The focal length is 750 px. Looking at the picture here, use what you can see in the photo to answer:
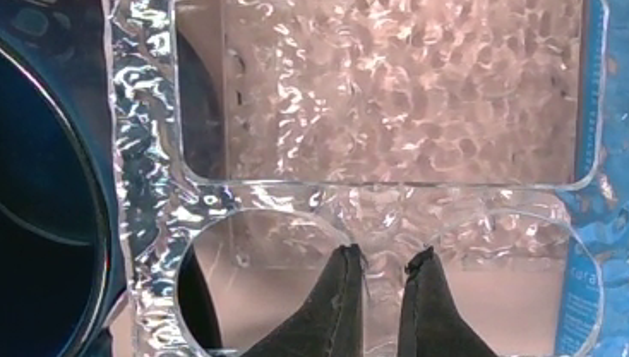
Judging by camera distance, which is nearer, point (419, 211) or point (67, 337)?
point (419, 211)

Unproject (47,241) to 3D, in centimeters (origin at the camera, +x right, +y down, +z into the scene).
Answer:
(-7.7, 1.8, 22.8)

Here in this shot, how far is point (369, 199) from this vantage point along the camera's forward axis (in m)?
0.142

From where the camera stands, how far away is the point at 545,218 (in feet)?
0.447

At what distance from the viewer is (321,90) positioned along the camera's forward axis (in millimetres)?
140

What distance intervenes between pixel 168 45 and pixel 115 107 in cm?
1.5

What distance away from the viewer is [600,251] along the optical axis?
139 millimetres

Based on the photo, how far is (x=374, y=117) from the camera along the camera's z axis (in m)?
0.140

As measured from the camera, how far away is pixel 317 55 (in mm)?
139

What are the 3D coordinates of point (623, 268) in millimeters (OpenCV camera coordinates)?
(60, 18, 139)

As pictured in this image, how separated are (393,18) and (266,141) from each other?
34mm

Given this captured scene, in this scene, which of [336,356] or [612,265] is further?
[612,265]

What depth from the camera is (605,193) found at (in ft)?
0.444

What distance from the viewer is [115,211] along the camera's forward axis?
0.146 metres

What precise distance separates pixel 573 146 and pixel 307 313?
0.061 meters

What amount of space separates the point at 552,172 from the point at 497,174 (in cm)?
1.1

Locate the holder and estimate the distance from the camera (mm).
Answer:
[449, 217], 140 mm

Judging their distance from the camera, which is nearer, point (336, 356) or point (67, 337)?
point (336, 356)
